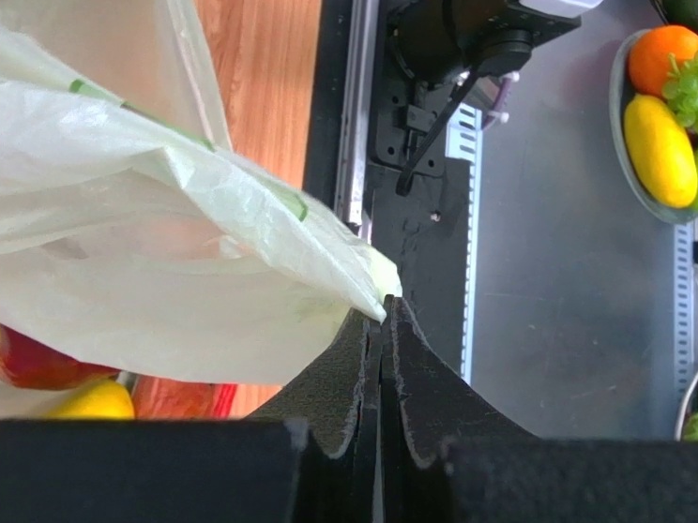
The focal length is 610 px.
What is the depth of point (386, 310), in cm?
13.5
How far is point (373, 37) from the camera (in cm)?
46.3
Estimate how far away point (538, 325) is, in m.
0.550
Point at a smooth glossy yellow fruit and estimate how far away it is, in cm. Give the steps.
Location: (658, 140)
Edge pixels: (641, 94), (679, 207)
Size in pixels = √((679 − 641)² + (207 − 94)²) = 119 px
Actual size ≈ 12.2 cm
Distance from the camera = focal length × actual size / size in pixels = 610 × 12.2 / 119 = 62.5 cm
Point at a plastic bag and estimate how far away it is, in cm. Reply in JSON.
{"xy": [170, 296], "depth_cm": 16.4}
